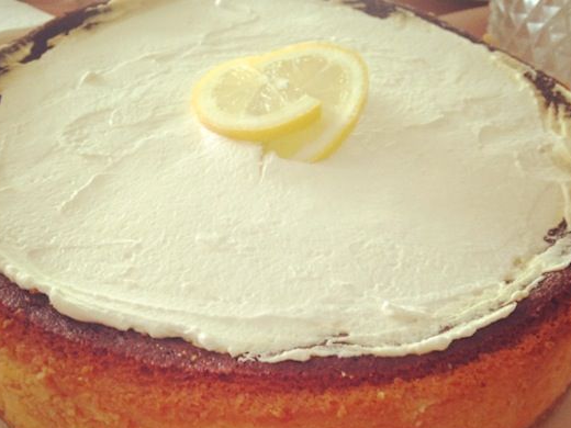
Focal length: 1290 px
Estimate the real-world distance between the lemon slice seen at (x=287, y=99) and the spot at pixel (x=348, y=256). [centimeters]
roughly 7.1 cm
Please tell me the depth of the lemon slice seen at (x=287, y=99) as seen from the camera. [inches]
That's 17.3 in.
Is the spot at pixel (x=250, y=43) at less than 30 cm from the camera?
No
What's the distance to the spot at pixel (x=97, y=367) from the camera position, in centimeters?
36.7 cm, roughly.
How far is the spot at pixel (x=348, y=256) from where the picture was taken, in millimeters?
I'd estimate 398 mm.
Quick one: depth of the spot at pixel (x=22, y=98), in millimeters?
The depth is 465 mm.
